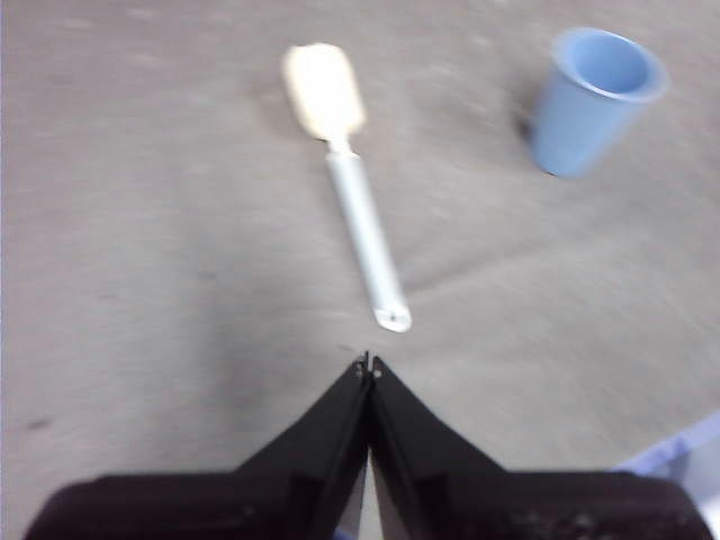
Operator: Work out which of the point at (477,203) and the point at (395,342) is closer to the camera.
Robot: the point at (395,342)
Operator: Camera-to-point at (269,81) range in inches?
Robot: approximately 20.3 inches
Operator: How far back from the lens is the point at (172,60) in inches?
Robot: approximately 20.3 inches
Operator: How far does the point at (167,109) lie from the point of view of this shot in inches?
Robot: approximately 19.0 inches
